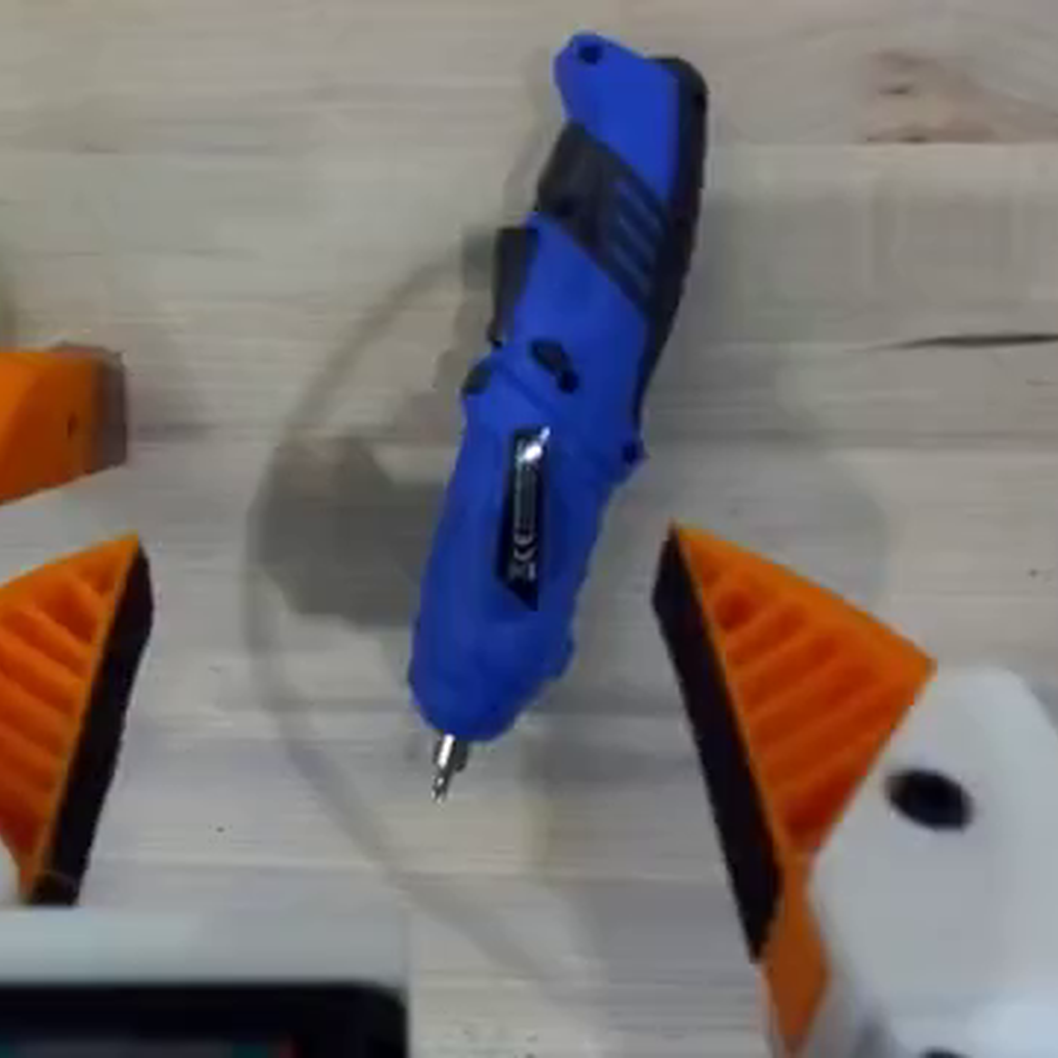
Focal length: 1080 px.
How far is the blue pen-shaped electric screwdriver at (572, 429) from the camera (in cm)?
30.9
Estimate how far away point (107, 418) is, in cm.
35.0
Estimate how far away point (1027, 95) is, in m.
0.318
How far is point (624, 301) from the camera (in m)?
0.298
